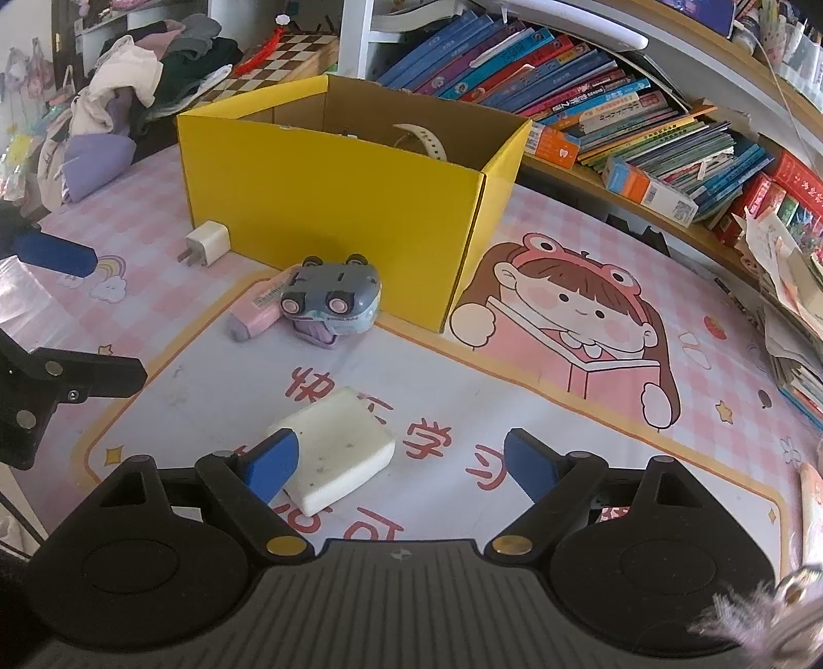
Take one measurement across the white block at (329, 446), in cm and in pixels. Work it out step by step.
Physical size ≈ 4.5 cm
Edges: (306, 407), (355, 489)
Apparent size = sqrt((355 - 306)^2 + (489 - 407)^2) = 96 px
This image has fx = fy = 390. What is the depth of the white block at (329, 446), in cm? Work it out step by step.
Depth = focal length * physical size / apparent size = 390 * 4.5 / 96 = 18.3 cm
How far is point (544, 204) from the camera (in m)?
0.452
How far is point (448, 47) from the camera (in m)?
0.466
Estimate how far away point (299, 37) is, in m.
0.504
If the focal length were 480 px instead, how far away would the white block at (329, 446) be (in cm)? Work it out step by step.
Depth = focal length * physical size / apparent size = 480 * 4.5 / 96 = 22.5 cm
